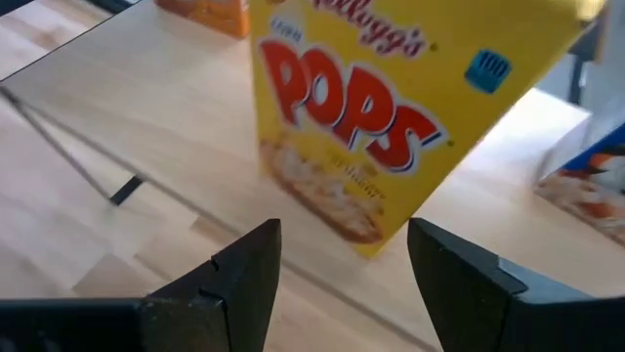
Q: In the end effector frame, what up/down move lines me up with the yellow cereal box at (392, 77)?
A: A correction of 5 cm up.
